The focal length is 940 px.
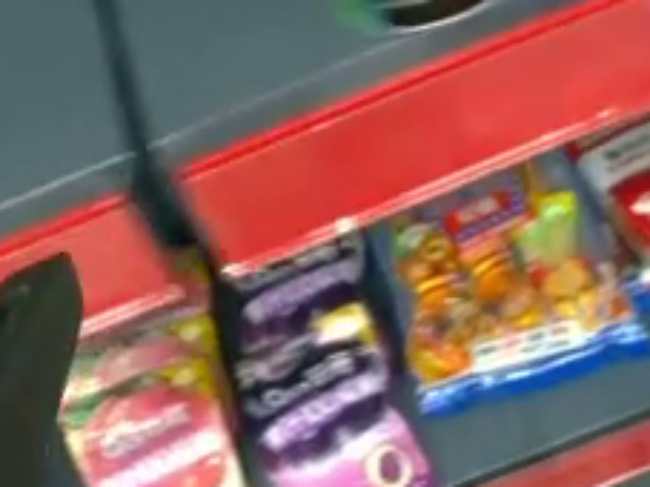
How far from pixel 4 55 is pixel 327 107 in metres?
0.123

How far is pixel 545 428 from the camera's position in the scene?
0.635m

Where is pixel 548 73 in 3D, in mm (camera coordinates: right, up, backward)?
(66, 50, -282)

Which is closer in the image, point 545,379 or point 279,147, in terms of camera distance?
point 279,147

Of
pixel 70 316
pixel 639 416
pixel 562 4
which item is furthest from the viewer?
pixel 639 416

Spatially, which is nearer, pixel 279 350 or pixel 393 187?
pixel 393 187

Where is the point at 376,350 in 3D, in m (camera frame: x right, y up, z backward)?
(0.038, -0.079, -0.682)

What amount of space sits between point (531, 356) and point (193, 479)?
25.1 centimetres

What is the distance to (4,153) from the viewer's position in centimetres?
31.1

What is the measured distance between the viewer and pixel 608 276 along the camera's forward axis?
0.652 m

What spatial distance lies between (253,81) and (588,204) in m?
0.464

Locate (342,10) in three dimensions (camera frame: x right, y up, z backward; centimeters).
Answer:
(0.6, 7.0, -29.8)

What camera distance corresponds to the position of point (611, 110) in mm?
289

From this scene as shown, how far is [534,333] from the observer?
2.106ft

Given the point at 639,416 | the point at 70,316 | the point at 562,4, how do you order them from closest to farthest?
the point at 70,316
the point at 562,4
the point at 639,416

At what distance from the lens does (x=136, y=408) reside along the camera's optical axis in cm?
68.2

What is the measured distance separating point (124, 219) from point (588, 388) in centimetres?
43.7

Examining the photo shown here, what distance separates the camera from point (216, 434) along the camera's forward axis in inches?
26.28

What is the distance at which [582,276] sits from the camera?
2.146 feet

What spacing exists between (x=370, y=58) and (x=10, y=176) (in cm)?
11.8

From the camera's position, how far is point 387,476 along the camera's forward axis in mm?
635

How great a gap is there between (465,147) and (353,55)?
0.142 ft
